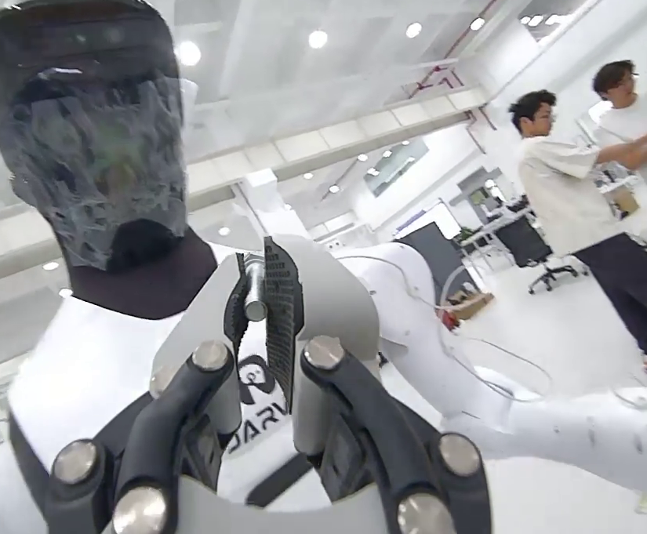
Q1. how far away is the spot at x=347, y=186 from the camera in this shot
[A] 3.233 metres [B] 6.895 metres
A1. [B]

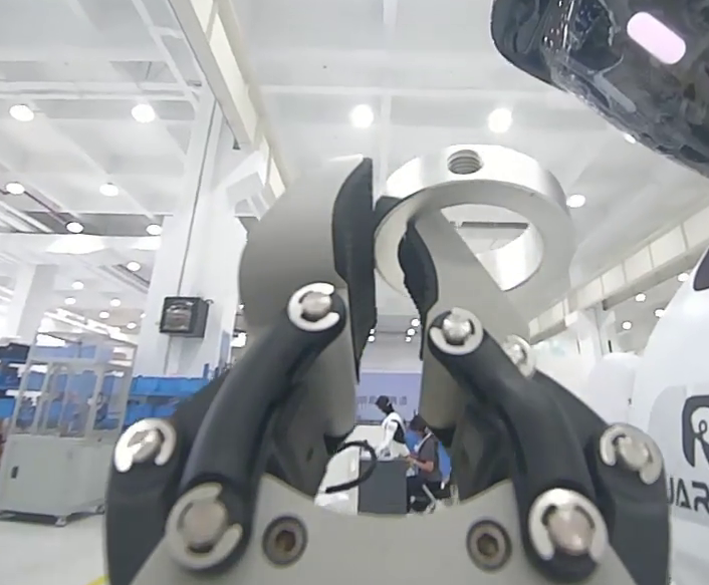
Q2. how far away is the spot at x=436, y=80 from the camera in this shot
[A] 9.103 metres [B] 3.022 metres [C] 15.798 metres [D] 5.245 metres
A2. [D]

